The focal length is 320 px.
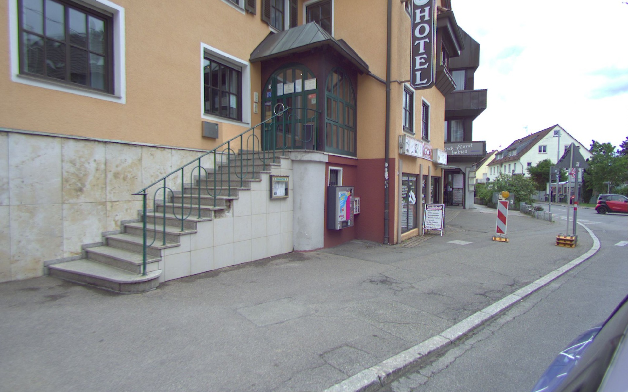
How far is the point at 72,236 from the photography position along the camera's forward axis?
17.0ft

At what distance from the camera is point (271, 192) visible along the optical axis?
6.72 m

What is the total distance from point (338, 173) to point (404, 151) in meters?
1.91

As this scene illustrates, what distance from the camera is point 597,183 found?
3684 cm

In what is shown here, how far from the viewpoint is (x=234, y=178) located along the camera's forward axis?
6.42 meters

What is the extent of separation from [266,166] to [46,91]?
3689mm

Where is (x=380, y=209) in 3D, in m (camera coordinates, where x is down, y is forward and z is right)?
(0.46, 9.05, 1.96)

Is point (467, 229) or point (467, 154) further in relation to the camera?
point (467, 154)

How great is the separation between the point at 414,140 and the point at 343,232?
339cm

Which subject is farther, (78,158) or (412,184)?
(412,184)

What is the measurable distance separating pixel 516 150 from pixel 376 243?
65111 mm

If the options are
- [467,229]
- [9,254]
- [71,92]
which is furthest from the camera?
[467,229]

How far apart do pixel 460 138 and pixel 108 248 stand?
19328 mm

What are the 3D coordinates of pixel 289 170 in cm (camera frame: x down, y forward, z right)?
(-47, 723, -45)

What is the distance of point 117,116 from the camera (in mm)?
5690

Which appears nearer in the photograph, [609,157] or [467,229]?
[467,229]

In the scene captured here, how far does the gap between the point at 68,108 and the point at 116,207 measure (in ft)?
5.54

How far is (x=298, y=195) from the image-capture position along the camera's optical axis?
7370 mm

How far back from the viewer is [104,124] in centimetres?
551

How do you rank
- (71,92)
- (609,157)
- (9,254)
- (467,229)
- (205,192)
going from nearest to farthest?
1. (9,254)
2. (71,92)
3. (205,192)
4. (467,229)
5. (609,157)

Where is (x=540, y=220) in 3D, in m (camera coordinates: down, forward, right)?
(1.35, 16.41, 11.65)

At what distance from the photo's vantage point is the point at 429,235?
10.5 meters

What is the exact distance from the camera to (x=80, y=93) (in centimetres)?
520
